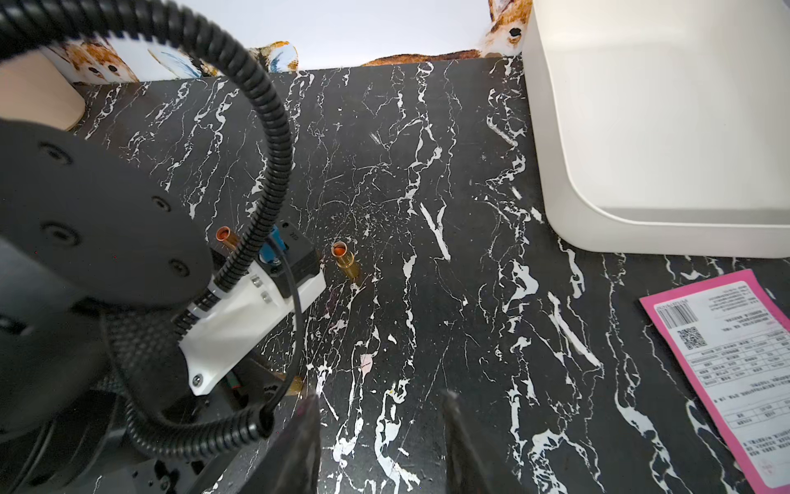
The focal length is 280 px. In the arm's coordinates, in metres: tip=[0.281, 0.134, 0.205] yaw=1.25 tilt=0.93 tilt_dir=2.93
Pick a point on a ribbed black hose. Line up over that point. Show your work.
Ribbed black hose: pixel (61, 19)
Going straight down, the gripper lands at: (413, 399)
Offset right in the image ≈ -0.054 m
Offset up in the image ≈ 0.067 m
Image right, in the arm's axes = (cos(yaw), sin(yaw)) = (cos(1.25), sin(1.25)) = (0.315, 0.949)
Image up, in the arm's axes = (-sin(yaw), cos(yaw)) = (-0.949, 0.315)
Move = offset right × image right + offset up × image up = -0.054 × (0.315, 0.949) + 0.067 × (-0.949, 0.315) = (-0.081, -0.030) m
New position = tip + move = (0.281, 0.134) + (-0.081, -0.030) = (0.200, 0.104) m
Length of the move = √((-0.081)² + (-0.030)²) = 0.086 m
Lined up before moving (within 0.02 m)? 0.086 ≥ 0.02, so no
